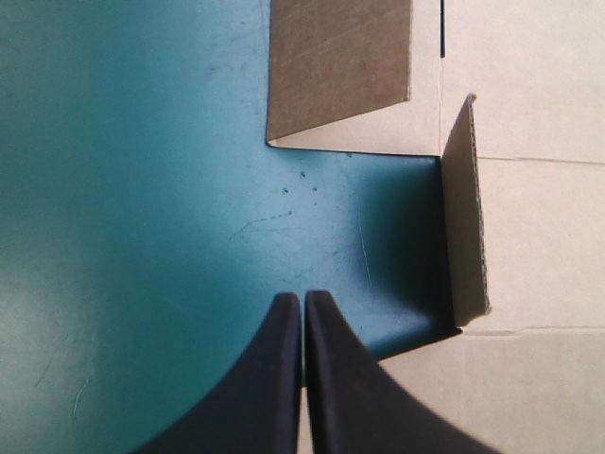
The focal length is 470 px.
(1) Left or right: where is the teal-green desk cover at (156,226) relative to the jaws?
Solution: left
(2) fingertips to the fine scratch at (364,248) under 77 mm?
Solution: no
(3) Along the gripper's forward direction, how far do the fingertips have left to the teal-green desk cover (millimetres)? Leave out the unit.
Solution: 131
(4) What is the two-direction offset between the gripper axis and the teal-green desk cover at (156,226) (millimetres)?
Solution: left by 77; down by 29
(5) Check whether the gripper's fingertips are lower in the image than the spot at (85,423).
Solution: no
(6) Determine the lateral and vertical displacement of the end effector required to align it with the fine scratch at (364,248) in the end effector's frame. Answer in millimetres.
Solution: right by 38; down by 47
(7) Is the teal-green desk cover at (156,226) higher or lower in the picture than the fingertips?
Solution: higher
